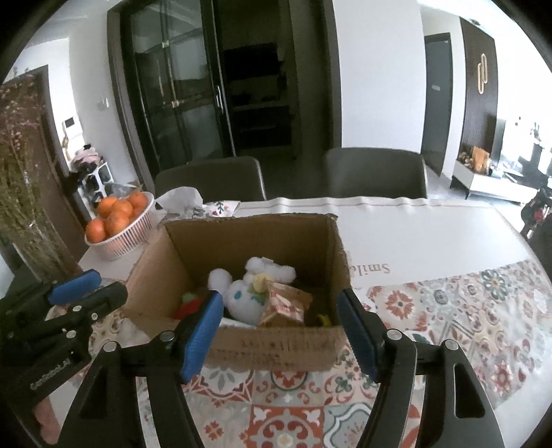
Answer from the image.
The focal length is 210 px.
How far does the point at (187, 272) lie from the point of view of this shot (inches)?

13.1

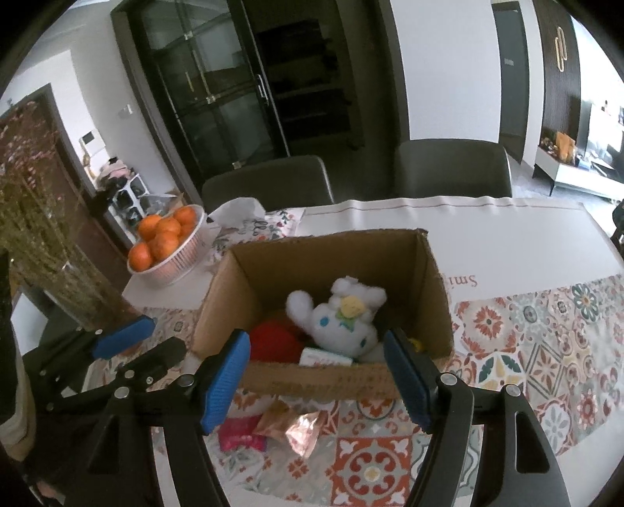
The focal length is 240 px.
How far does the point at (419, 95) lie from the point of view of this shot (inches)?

35.8

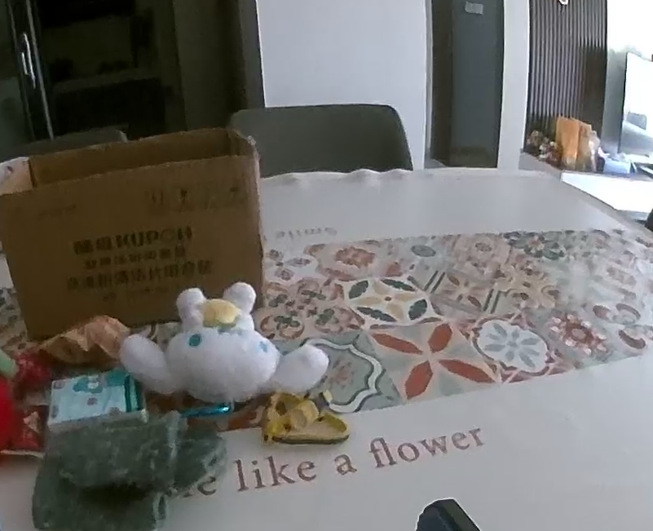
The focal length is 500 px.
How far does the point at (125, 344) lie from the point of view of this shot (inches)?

13.3

